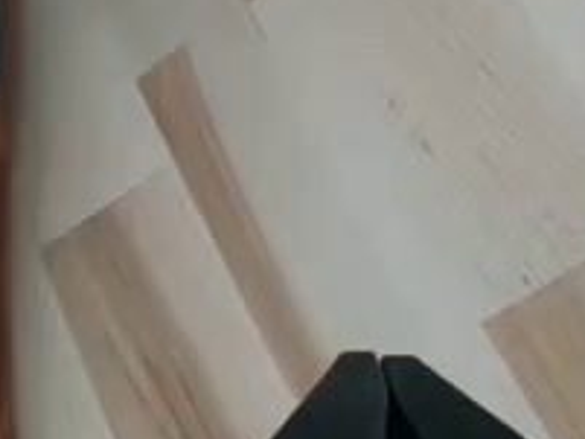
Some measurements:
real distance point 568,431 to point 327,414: 0.12 m.
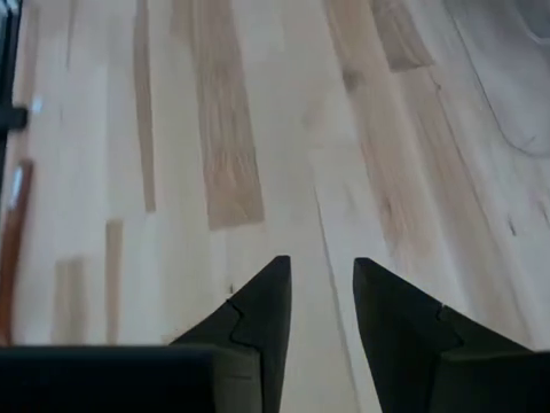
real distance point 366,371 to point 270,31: 0.31 m.
